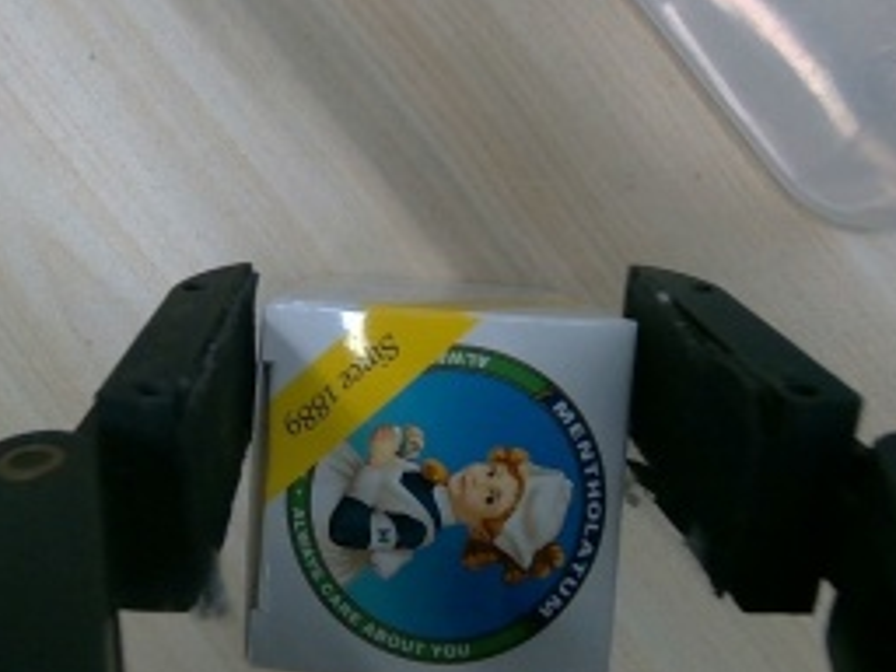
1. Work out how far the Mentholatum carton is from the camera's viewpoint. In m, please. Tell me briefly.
Approximately 0.083 meters.
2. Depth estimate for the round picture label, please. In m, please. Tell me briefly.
Close to 0.084 meters.
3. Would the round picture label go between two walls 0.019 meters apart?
No
